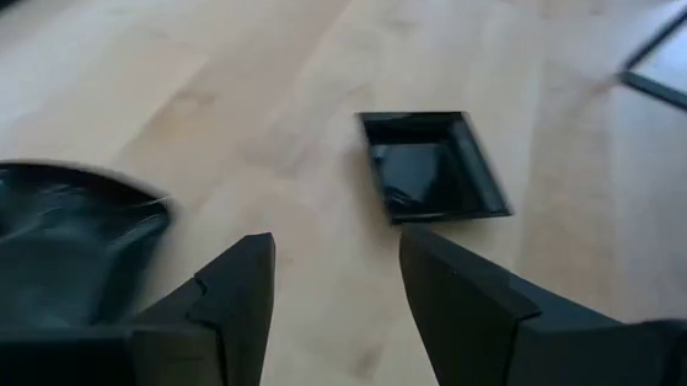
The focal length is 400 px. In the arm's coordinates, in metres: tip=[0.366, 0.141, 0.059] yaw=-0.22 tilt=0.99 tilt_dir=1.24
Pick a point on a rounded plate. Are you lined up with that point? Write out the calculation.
Rounded plate: at (23, 239)
Spot straight below the gripper: (297, 305)
Offset right in the picture ~ -0.103 m
Offset up in the picture ~ 0.015 m
Picture right, in the arm's axes = (cos(yaw), sin(yaw)) = (cos(-0.22), sin(-0.22)) = (0.976, -0.218)
Picture up, in the arm's axes = (-sin(yaw), cos(yaw)) = (0.218, 0.976)
Move = offset right * picture right + offset up * picture up = -0.103 * (0.976, -0.218) + 0.015 * (0.218, 0.976) = (-0.097, 0.037) m
Goal = tip + move = (0.366, 0.141) + (-0.097, 0.037) = (0.269, 0.178) m
Distance to move = sqrt((-0.097)**2 + 0.037**2) = 0.104 m
Lined up (within 0.02 m)? 0.104 >= 0.02, so no
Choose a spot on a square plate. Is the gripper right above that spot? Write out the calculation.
Square plate: at (430, 167)
Spot straight below the gripper: (297, 305)
Offset right in the picture ~ 0.066 m
Offset up in the picture ~ 0.069 m
Picture right, in the arm's axes = (cos(yaw), sin(yaw)) = (cos(-0.22), sin(-0.22)) = (0.976, -0.218)
Picture up, in the arm's axes = (-sin(yaw), cos(yaw)) = (0.218, 0.976)
Move = offset right * picture right + offset up * picture up = 0.066 * (0.976, -0.218) + 0.069 * (0.218, 0.976) = (0.079, 0.053) m
Goal = tip + move = (0.366, 0.141) + (0.079, 0.053) = (0.445, 0.194) m
Distance to move = sqrt(0.079**2 + 0.053**2) = 0.095 m
Lined up (within 0.02 m)? 0.095 >= 0.02, so no
